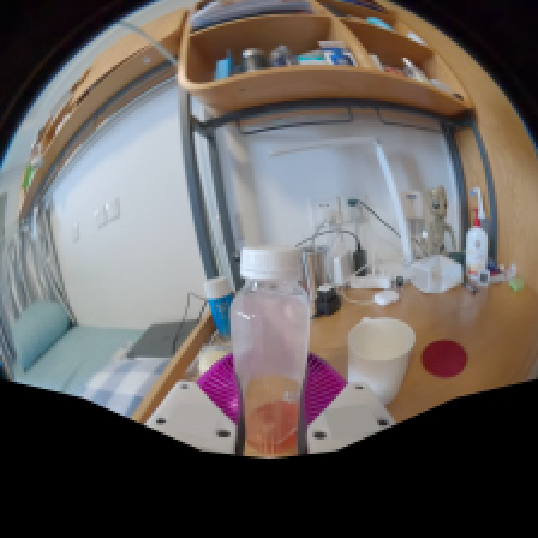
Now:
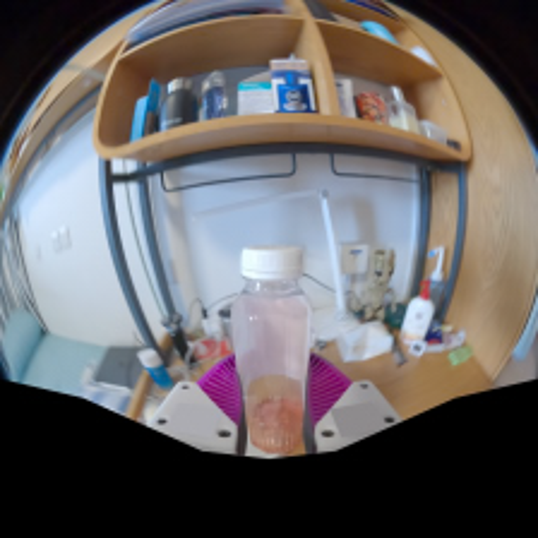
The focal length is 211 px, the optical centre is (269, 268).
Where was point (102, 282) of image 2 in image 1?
[153, 248]
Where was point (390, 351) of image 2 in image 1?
[461, 284]
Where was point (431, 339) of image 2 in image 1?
[491, 271]
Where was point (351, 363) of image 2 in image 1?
[431, 295]
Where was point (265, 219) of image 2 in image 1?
[329, 169]
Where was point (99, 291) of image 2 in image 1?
[149, 260]
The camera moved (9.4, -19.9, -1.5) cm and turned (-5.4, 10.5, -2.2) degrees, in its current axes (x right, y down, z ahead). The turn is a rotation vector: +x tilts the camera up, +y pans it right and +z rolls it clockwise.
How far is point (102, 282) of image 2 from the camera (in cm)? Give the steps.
In image 1: (153, 248)
Lens distortion: too large to triangulate
Depth by eye ≈ 58.5 cm
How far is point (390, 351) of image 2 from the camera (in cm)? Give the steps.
In image 1: (461, 284)
Lens distortion: too large to triangulate
Depth by eye ≈ 45.6 cm
